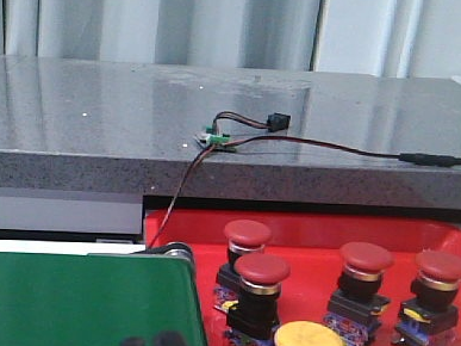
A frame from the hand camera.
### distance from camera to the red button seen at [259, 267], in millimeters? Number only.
404

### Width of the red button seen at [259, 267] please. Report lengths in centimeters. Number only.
3.6

